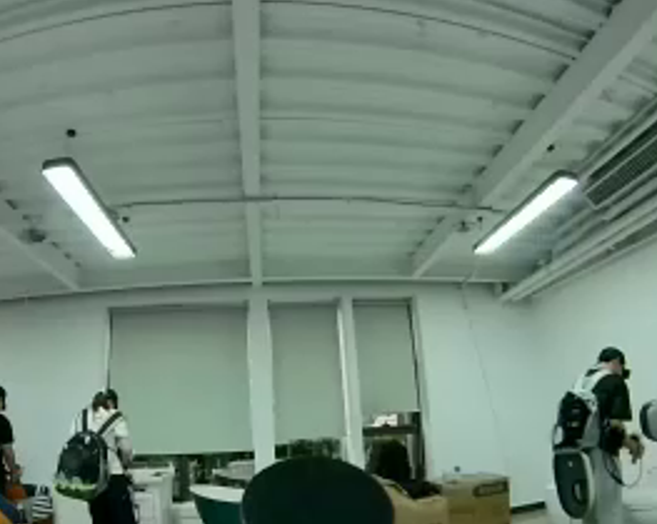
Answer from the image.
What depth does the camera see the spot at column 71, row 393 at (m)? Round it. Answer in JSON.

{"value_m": 3.06}

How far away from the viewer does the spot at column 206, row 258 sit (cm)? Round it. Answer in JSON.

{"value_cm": 359}

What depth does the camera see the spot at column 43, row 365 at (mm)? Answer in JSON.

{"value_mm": 3103}

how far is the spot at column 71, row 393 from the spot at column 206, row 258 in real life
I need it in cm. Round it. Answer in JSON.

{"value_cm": 192}

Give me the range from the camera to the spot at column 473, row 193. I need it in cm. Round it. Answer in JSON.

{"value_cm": 286}

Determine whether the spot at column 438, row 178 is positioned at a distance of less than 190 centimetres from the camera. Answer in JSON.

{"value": false}

